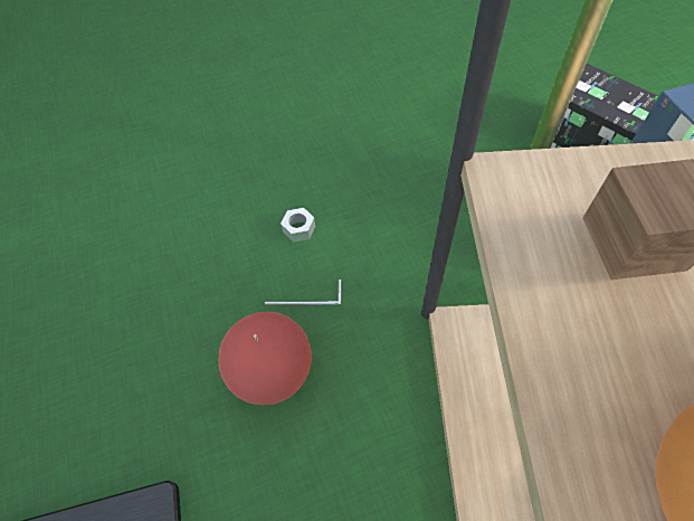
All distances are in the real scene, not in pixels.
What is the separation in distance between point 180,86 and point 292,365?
1.583 feet

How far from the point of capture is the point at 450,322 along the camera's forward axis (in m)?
0.478

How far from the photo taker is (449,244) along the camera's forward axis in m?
0.383

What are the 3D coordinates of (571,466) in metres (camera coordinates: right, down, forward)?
(0.095, 0.087, 0.210)

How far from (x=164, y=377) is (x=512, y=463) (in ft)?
1.058

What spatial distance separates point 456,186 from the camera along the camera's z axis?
323mm

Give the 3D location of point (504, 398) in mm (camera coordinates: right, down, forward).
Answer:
(139, 122, 437)

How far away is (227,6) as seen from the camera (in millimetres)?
805

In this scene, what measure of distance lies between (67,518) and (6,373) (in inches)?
6.52

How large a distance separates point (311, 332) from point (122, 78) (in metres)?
0.497

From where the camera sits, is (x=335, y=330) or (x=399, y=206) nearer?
(x=335, y=330)

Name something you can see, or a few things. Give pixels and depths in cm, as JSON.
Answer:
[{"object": "block", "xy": [649, 219], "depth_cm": 22.6}, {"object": "nut", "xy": [295, 218], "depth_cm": 55.8}, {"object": "hex key", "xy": [312, 303], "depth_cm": 50.6}]

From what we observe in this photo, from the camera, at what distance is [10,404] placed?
18.37 inches

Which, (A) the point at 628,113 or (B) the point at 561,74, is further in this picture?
(A) the point at 628,113

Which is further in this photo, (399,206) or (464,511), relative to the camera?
(399,206)

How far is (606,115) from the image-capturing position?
1.743ft

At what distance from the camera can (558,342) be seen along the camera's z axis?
23.9cm

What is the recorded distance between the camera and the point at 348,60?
71.7 cm
